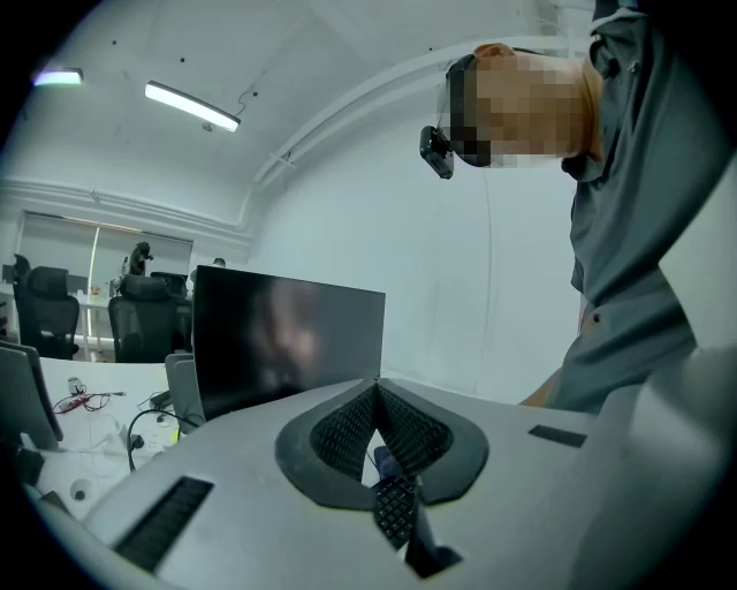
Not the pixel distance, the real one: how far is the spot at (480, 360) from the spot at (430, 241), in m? ~0.728 meters
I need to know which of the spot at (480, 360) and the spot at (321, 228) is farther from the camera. the spot at (321, 228)
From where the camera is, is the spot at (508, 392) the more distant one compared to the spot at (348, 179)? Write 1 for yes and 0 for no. 0
